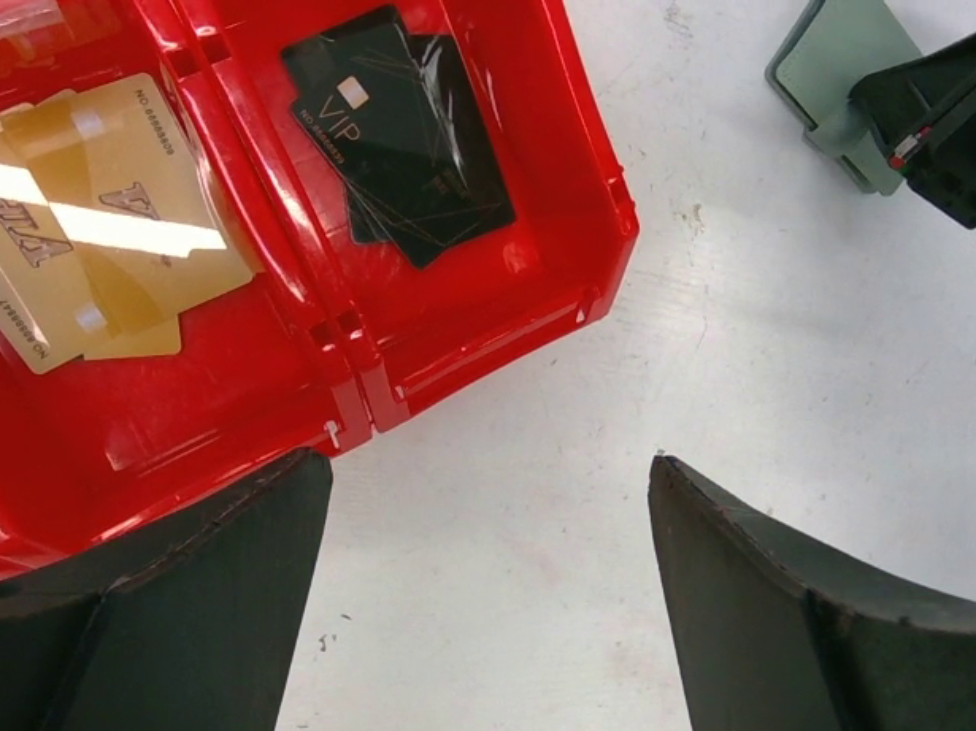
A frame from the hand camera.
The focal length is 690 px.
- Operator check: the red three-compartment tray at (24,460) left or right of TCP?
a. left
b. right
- a
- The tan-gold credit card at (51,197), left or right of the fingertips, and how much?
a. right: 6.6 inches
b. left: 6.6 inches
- b
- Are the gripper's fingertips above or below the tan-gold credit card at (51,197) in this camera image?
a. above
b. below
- b
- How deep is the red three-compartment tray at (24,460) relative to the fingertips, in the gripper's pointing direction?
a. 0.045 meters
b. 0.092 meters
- a
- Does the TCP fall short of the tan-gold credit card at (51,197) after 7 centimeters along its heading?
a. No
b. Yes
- b
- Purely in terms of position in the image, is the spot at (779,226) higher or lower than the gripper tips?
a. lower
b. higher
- b
